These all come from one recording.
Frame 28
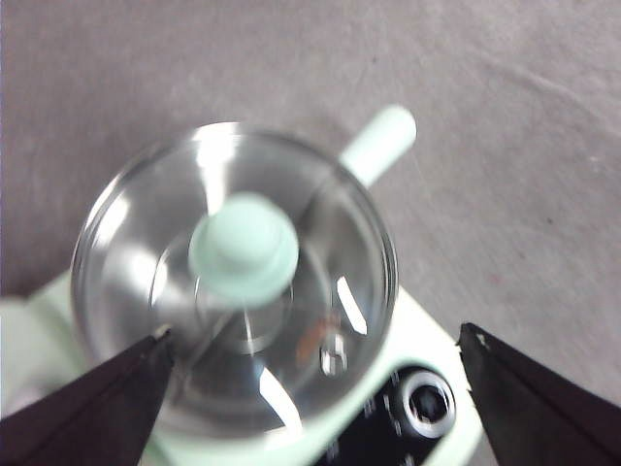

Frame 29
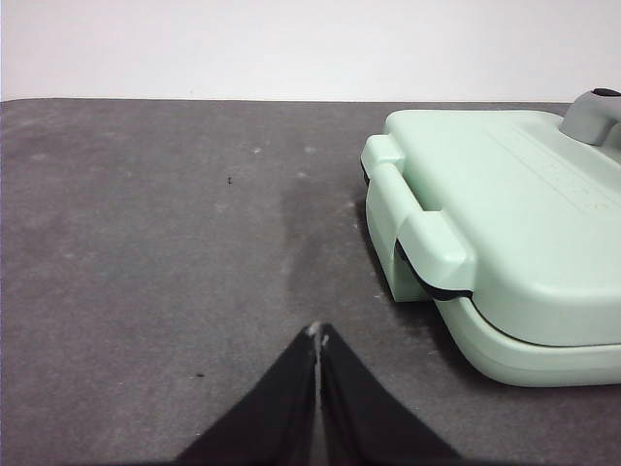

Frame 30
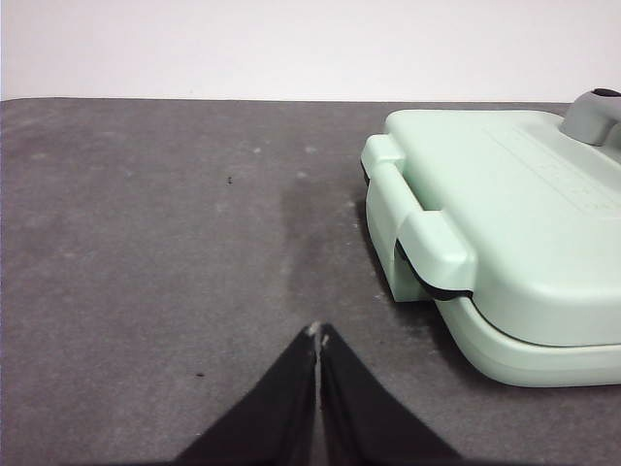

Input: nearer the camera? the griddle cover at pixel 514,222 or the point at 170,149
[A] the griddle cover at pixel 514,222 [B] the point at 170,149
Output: A
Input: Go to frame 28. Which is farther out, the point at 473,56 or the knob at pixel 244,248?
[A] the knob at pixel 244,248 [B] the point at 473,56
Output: B
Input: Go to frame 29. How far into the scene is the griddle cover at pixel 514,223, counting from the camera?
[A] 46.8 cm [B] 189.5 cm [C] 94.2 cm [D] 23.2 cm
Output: D
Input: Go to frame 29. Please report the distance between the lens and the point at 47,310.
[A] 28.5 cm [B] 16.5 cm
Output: A
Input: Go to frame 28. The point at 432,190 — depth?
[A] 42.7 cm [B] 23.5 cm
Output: A
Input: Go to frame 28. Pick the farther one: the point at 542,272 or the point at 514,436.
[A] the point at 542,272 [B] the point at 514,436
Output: A
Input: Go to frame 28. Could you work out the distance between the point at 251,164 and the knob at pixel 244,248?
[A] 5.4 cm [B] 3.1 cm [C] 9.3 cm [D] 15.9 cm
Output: C
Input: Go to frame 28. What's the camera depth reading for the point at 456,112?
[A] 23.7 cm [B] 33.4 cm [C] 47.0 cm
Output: C
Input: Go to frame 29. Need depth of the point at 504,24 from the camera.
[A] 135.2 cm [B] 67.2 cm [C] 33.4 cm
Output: B
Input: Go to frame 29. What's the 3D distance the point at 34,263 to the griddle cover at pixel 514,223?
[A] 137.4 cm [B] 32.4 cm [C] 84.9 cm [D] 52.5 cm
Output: B
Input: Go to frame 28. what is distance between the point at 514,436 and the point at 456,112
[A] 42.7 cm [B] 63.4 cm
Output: A
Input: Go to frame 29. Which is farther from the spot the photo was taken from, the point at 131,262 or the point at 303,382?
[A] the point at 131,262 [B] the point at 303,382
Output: A
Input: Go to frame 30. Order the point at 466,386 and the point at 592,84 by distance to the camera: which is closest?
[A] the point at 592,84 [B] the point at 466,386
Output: B
